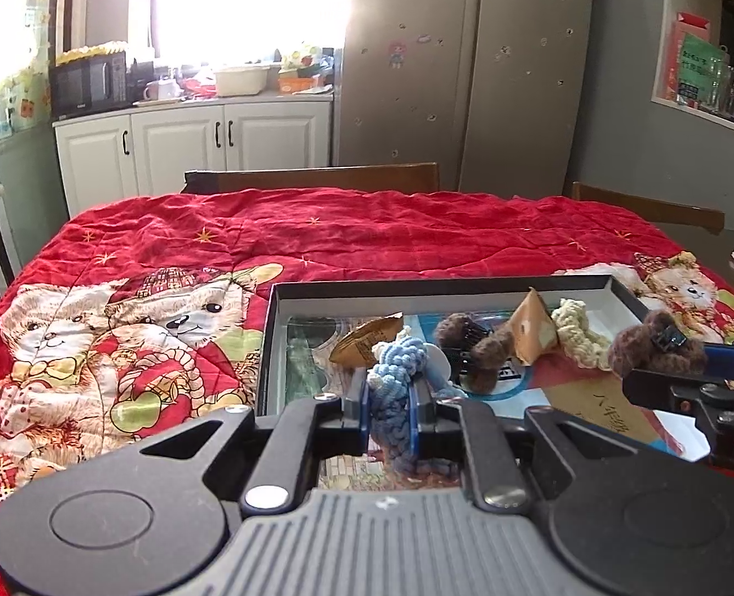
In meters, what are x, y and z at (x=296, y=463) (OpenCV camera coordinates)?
(-0.013, 0.031, 0.071)

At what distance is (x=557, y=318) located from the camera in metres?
0.303

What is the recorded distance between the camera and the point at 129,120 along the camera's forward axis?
57.17 inches

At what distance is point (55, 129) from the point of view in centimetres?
140.4

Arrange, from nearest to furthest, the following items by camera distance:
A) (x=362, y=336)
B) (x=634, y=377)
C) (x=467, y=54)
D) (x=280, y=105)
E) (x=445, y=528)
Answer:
(x=445, y=528), (x=634, y=377), (x=362, y=336), (x=467, y=54), (x=280, y=105)

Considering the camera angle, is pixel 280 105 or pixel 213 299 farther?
pixel 280 105

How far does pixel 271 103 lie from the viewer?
1531mm

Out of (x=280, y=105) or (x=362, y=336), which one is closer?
(x=362, y=336)

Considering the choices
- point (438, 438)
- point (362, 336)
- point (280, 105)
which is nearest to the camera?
point (438, 438)

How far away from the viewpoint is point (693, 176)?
891 mm

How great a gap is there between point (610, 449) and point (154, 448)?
0.321ft

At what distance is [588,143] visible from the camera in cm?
135.3

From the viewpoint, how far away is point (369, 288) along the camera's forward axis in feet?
1.064

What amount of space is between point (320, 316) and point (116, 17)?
2.241m

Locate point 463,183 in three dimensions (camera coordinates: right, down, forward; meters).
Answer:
(0.352, -0.423, 1.434)

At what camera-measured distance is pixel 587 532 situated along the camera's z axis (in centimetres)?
4.8

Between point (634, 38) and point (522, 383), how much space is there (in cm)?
145.7

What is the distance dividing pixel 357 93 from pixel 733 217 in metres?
1.227

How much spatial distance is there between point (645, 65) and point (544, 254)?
1.153 meters

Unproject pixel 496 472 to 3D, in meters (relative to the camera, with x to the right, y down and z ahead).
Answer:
(0.023, 0.032, 0.067)

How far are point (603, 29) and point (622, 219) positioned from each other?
45.05 inches

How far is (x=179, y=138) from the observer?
154.2cm

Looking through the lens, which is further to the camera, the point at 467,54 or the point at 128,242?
the point at 467,54
